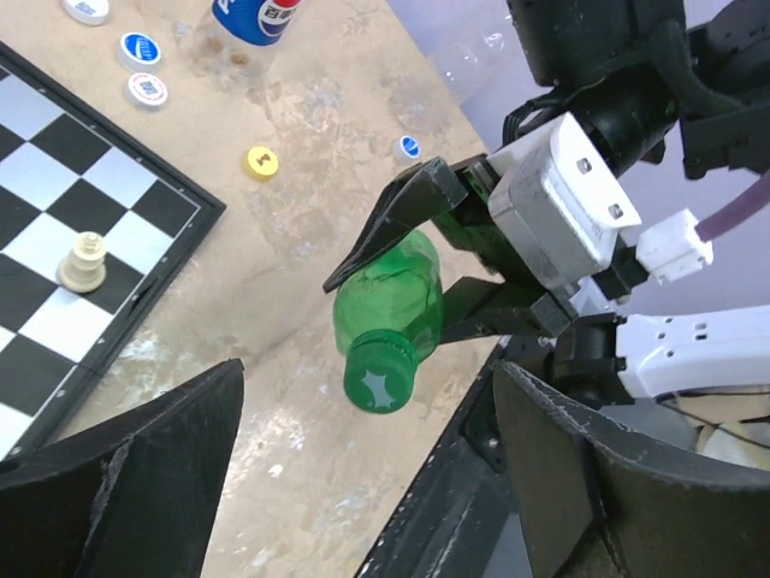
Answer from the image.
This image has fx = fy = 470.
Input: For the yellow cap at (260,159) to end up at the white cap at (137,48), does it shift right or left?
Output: Left
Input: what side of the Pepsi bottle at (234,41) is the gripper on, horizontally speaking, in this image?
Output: Right
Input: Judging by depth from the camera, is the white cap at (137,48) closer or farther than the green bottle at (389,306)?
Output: Farther
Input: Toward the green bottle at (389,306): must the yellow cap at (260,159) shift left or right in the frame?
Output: Right
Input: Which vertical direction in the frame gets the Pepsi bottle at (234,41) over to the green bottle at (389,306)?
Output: Down
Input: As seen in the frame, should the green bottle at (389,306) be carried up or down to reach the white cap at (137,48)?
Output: Up
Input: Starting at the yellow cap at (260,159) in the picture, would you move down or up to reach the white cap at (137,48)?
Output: Up
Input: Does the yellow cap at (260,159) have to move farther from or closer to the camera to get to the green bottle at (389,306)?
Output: Closer
